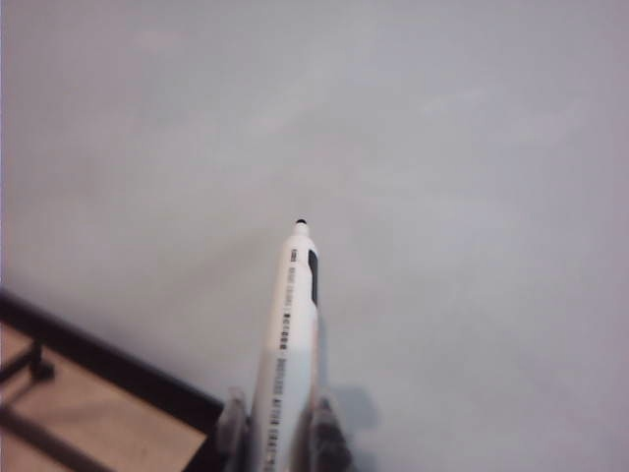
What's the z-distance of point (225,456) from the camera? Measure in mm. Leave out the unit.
74
